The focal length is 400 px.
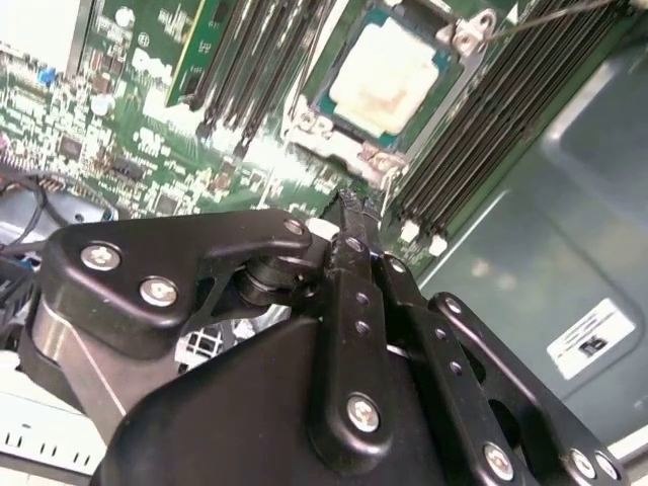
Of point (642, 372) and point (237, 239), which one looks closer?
point (237, 239)

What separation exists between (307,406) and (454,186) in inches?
7.46

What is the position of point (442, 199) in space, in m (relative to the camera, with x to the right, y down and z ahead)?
(0.070, -0.024, 0.232)

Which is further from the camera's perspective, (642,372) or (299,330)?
(642,372)

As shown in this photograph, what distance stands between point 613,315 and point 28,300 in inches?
10.41

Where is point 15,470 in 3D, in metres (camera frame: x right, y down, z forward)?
(-0.180, 0.134, 0.233)

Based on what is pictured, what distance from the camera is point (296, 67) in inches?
7.76

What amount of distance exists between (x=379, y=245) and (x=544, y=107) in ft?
0.450

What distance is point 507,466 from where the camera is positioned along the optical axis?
6.6 cm

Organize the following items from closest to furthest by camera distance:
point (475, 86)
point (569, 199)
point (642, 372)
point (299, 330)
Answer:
point (299, 330) < point (642, 372) < point (569, 199) < point (475, 86)

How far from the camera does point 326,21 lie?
18.7cm

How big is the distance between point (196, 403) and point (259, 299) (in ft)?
0.167

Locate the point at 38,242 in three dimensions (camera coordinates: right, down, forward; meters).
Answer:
(-0.164, 0.001, 0.230)

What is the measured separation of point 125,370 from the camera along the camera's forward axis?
0.210 ft

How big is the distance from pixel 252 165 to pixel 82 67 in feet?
0.315

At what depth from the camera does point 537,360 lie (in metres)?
0.162

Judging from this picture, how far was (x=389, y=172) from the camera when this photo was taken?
225mm

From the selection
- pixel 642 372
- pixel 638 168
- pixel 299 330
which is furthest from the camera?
pixel 638 168

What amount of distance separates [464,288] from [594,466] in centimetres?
14.7

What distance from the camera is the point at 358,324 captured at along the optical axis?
0.083 m

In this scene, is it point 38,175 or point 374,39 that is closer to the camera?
point 374,39

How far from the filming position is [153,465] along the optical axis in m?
0.048

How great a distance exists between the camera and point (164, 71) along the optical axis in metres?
0.199
